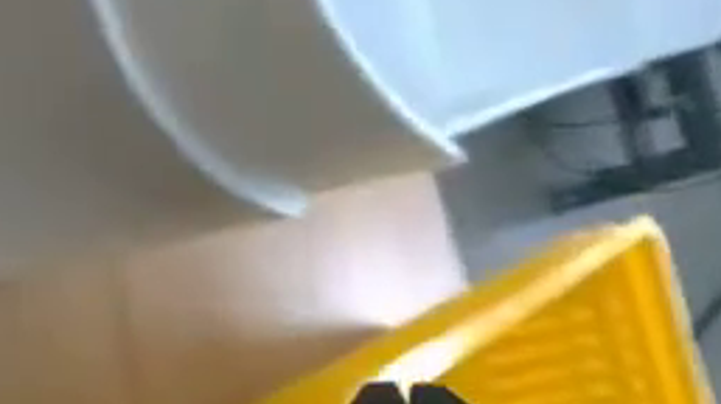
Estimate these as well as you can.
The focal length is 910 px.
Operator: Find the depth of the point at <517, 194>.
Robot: Roughly 2766 millimetres from the viewpoint.
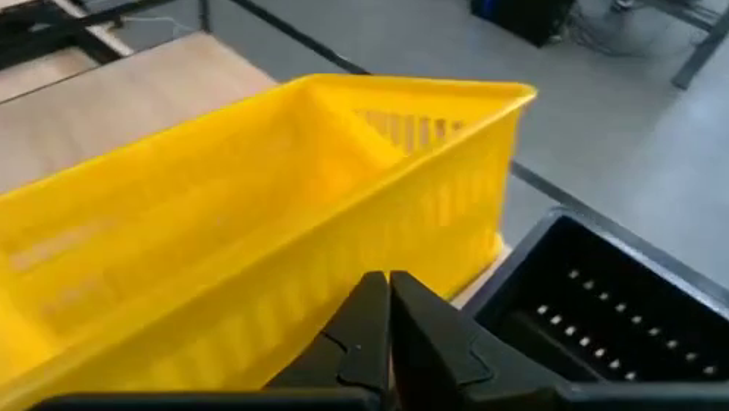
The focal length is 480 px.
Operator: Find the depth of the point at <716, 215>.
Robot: Roughly 1771 millimetres from the viewpoint.
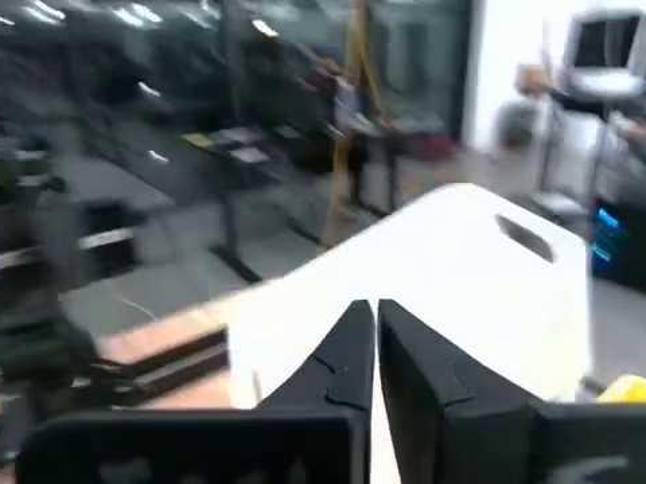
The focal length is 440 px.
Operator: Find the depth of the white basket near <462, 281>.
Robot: Roughly 282 millimetres from the viewpoint.
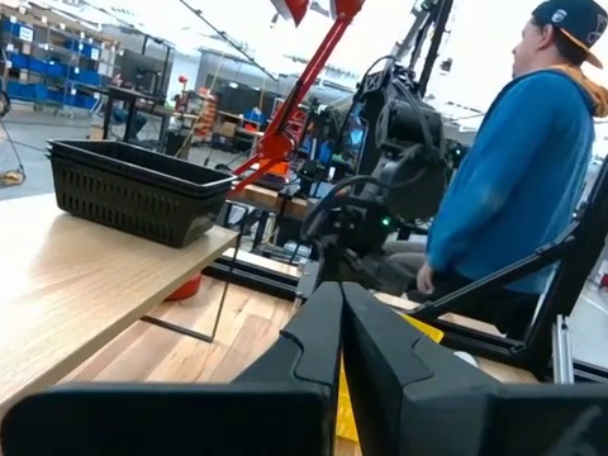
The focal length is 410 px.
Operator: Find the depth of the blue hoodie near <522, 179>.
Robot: Roughly 854 millimetres from the viewpoint.
